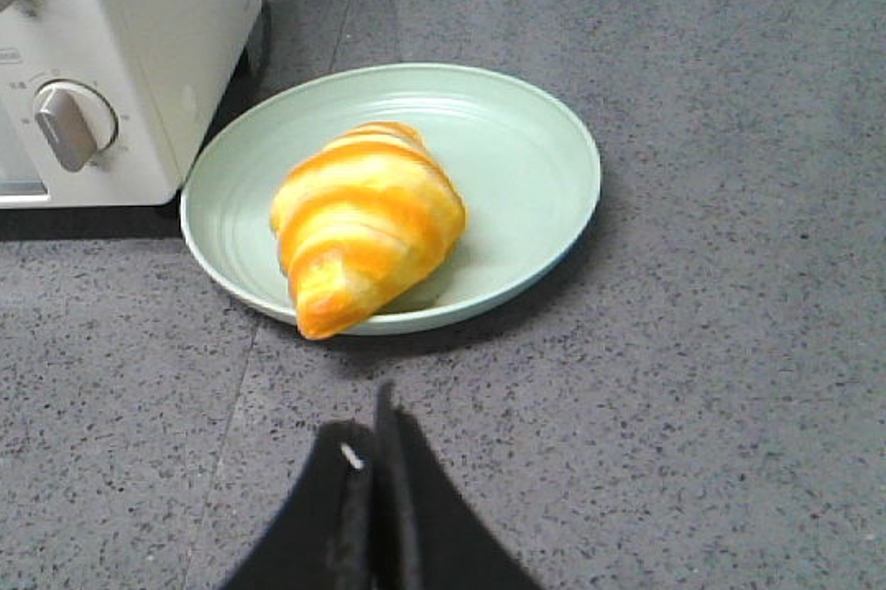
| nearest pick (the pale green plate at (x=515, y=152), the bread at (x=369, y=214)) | the bread |
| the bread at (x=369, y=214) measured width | 77 mm |
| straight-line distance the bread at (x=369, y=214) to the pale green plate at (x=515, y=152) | 129 mm |
